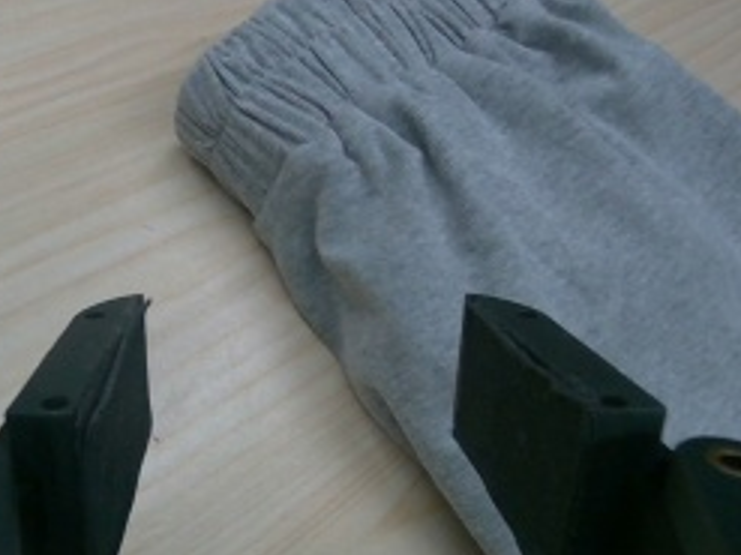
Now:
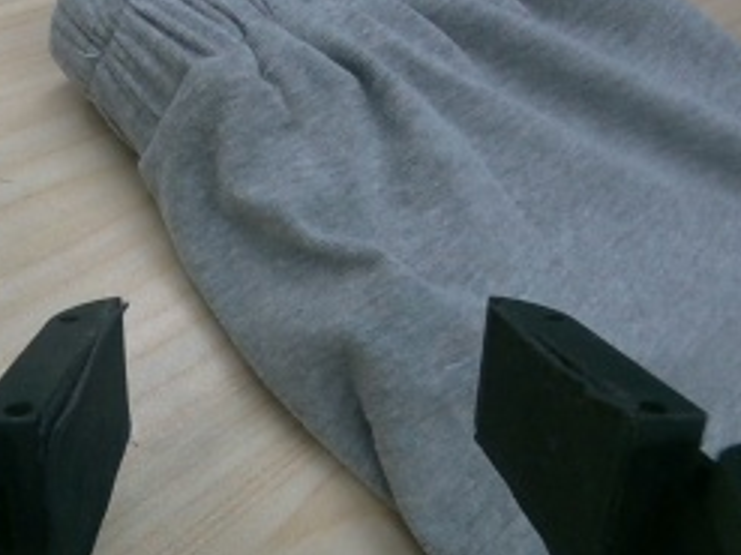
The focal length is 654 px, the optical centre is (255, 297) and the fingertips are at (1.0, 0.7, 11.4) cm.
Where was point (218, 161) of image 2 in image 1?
[315, 226]
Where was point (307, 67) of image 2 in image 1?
[381, 143]
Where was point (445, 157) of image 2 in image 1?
[497, 206]
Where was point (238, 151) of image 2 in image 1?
[327, 219]
